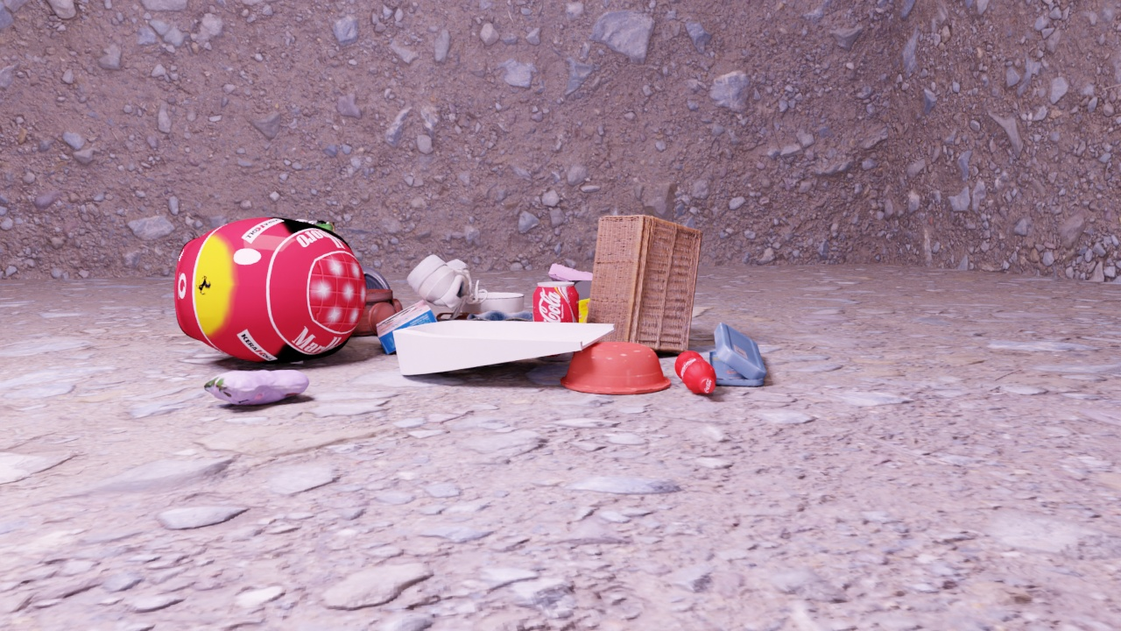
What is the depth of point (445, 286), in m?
1.254
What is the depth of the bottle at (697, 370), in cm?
89.8
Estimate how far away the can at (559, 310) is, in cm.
111.8
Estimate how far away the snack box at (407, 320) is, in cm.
123.3
